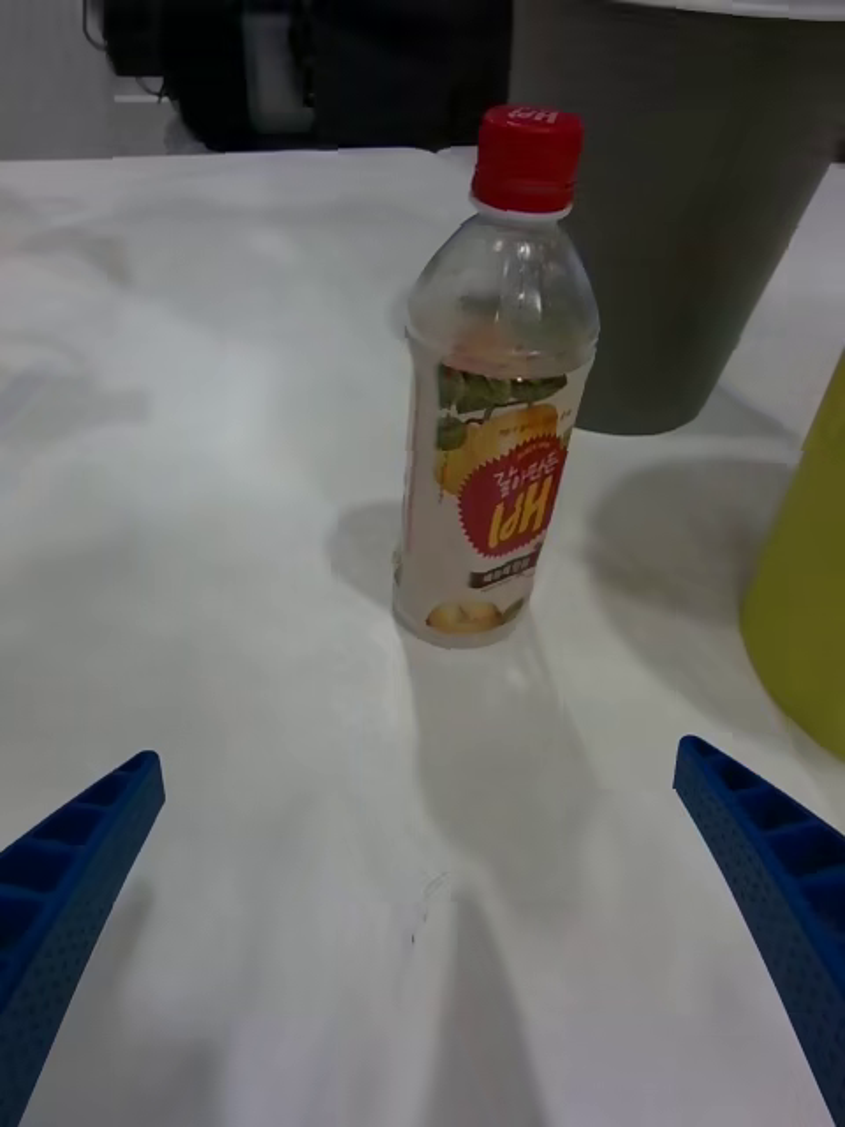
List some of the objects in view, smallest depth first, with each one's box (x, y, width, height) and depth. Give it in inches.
- plastic bottle: [394, 106, 205, 540], 8.5 in
- gray bucket: [511, 0, 334, 433], 12.8 in

